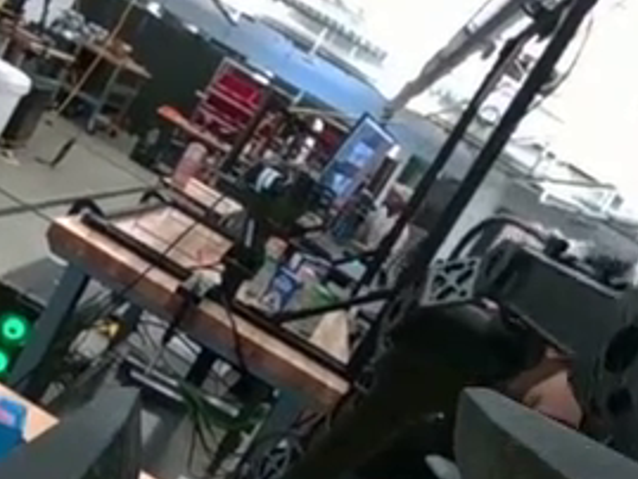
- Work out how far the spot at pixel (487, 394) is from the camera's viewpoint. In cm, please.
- It's 10.6 centimetres away.
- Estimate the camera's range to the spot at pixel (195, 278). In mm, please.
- The spot at pixel (195, 278) sits about 1839 millimetres away.
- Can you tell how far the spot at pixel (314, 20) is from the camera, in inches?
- About 209.2 inches.
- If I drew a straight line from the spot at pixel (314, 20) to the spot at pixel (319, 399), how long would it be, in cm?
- approx 404.9 centimetres
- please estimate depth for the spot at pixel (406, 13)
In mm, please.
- Roughly 5259 millimetres.
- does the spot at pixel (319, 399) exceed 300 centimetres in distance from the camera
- no
